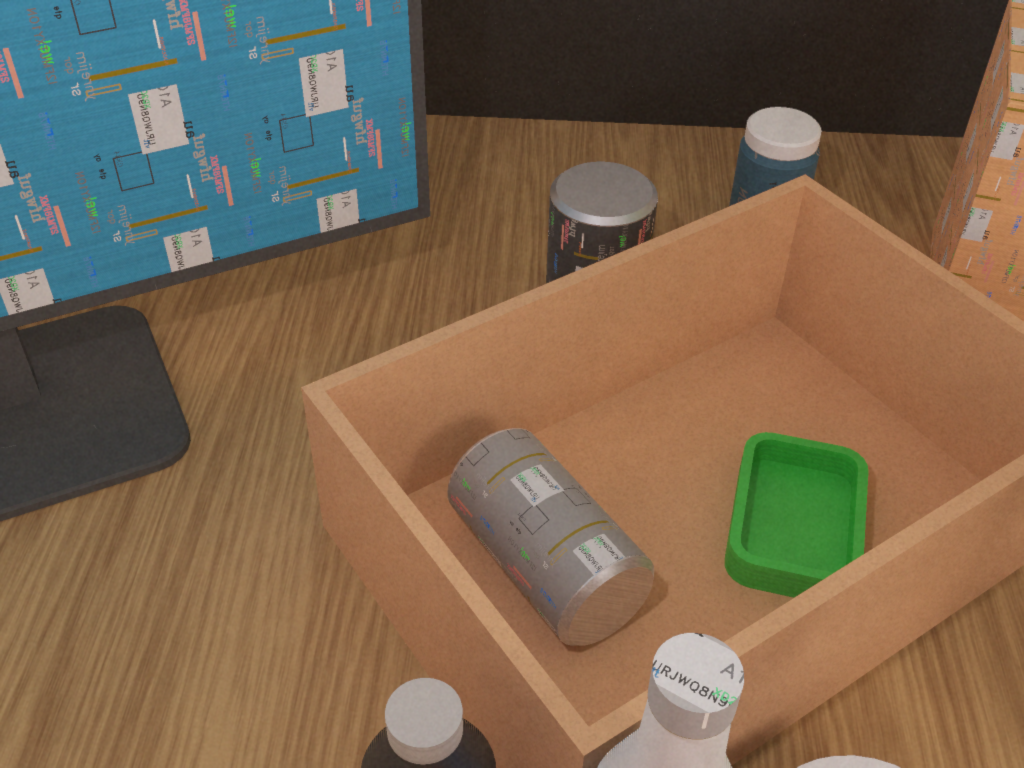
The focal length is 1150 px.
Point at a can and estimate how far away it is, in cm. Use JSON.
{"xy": [550, 536], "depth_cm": 62.5}
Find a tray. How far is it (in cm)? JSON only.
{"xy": [795, 513], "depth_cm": 71.6}
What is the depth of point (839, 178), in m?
0.99
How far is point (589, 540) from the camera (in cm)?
61.9
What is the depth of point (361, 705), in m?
0.62
